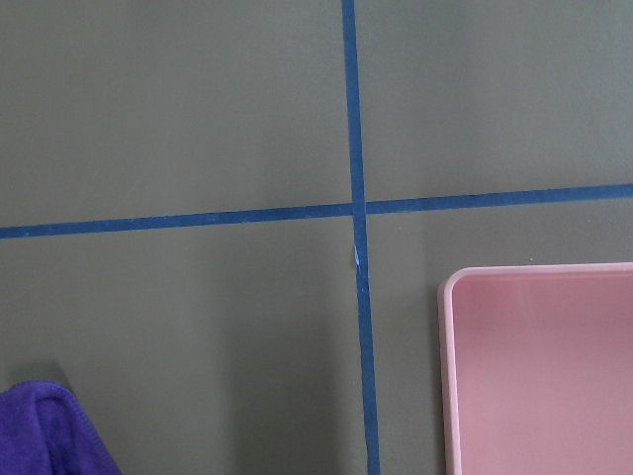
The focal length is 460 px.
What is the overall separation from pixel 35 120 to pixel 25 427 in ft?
0.846

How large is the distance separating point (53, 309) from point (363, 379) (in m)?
0.271

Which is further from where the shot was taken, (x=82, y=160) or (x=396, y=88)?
(x=82, y=160)

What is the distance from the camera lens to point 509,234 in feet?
1.148

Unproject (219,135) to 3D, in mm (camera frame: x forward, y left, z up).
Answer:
(383, 83, 85)

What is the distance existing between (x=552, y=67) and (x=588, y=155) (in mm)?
74

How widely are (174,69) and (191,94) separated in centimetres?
2.7

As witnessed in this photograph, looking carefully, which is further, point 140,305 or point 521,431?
point 140,305

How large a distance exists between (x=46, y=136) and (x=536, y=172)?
1.351 ft

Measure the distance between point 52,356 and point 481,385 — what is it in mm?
354

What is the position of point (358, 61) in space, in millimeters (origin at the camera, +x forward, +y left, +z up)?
(372, -33, 142)

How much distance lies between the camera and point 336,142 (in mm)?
371

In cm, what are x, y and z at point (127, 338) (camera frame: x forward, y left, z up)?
(38.5, 16.0, -8.7)

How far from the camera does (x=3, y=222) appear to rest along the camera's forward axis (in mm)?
404

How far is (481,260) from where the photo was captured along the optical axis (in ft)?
1.153

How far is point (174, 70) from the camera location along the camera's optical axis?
0.391m

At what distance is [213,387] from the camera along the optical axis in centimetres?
37.3

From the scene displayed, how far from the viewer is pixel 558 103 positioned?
351 millimetres

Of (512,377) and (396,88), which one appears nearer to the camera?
(512,377)

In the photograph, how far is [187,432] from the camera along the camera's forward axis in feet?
1.228

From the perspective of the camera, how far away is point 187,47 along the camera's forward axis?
39.0 cm
